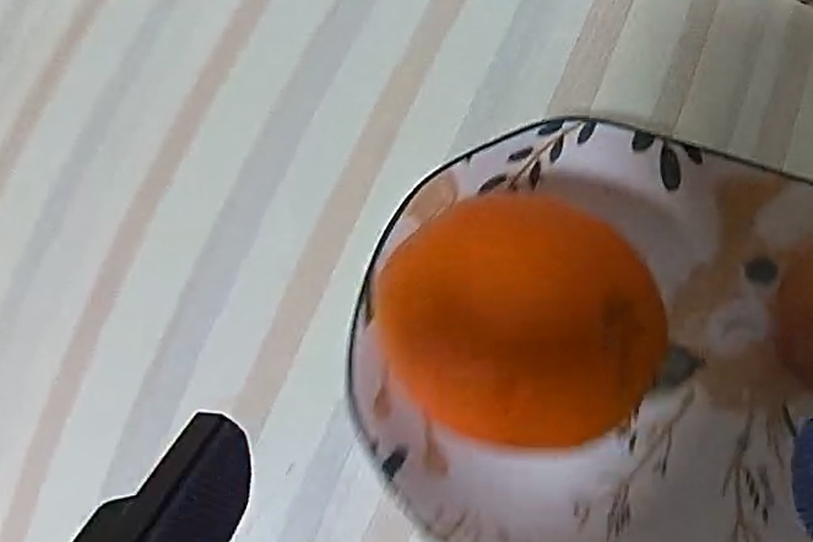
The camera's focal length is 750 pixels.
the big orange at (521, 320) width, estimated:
7.2 cm.
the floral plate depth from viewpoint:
23.7 cm.
